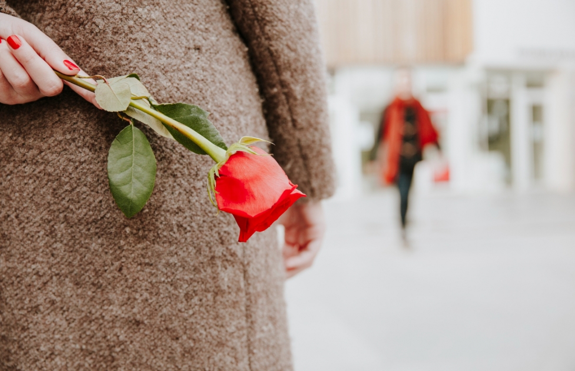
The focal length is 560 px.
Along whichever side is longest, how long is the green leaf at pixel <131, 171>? I'd put the green leaf at pixel <131, 171> at 0.074 m.
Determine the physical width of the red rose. 0.061 m or so.
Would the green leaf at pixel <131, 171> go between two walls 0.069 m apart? yes
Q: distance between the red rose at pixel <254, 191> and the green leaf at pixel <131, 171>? 0.109 m
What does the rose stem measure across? About 0.005 m, judging by the image.
